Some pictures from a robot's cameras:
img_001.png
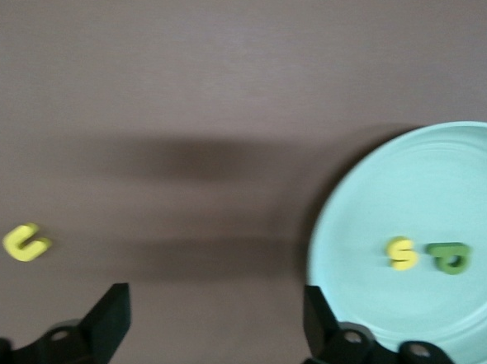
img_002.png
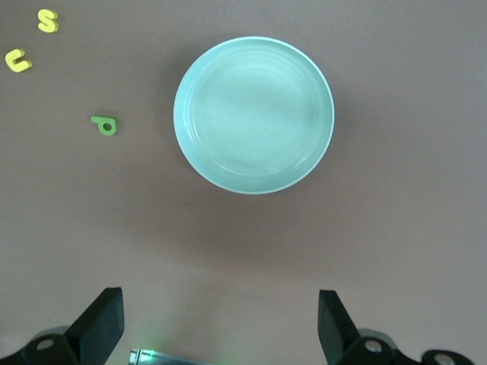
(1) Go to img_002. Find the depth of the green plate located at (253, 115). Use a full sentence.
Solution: The estimated depth of the green plate located at (253, 115) from the camera is 16.9 inches.
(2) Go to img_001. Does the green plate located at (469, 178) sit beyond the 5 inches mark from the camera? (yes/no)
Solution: Yes.
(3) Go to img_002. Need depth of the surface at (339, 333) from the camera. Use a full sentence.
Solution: Judging by eye, the surface at (339, 333) is 4.5 inches from the camera.
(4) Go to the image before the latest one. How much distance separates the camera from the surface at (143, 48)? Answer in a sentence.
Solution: The distance between the camera and the surface at (143, 48) comes out to 8.4 inches.
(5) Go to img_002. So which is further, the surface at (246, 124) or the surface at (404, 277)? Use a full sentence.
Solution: Given the surface at (246, 124) and the surface at (404, 277), the farther one from the lens is the surface at (404, 277).
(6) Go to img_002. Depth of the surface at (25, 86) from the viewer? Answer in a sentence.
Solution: The distance between the camera and the surface at (25, 86) comes out to 16.9 inches.
